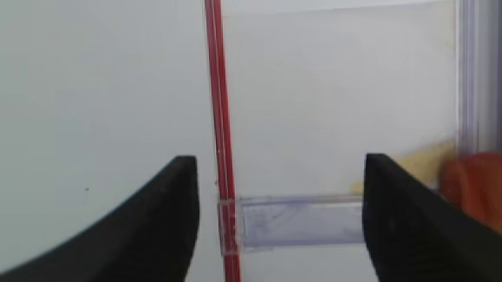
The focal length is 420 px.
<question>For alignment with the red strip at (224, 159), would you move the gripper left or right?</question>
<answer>My answer: left.</answer>
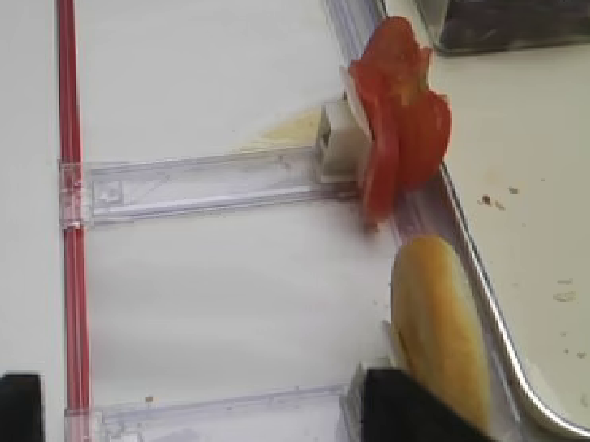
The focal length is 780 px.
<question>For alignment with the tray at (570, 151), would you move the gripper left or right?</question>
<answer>My answer: right.</answer>
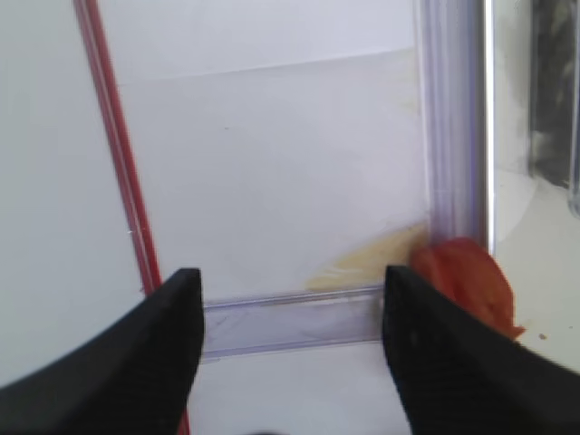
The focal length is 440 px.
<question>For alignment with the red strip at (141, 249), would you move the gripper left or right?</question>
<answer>My answer: left.</answer>
